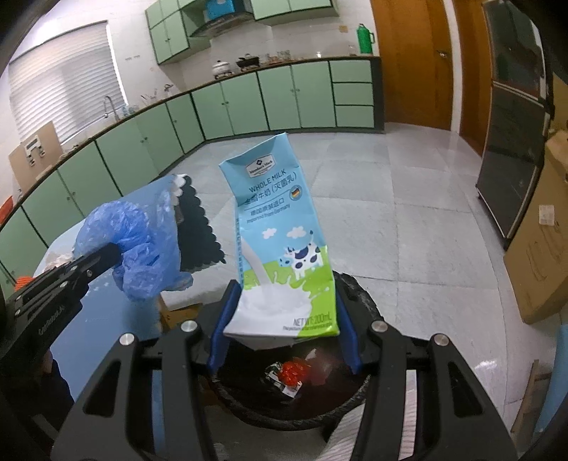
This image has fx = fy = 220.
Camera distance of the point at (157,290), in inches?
Close to 4.8in.

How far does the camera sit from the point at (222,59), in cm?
Maybe 206.6cm.

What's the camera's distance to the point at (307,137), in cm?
Maybe 194.5cm.

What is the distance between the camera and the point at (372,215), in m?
Depth: 0.989m.

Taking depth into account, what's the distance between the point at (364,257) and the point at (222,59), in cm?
Just about 288.6cm.

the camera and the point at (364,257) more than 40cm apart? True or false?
true

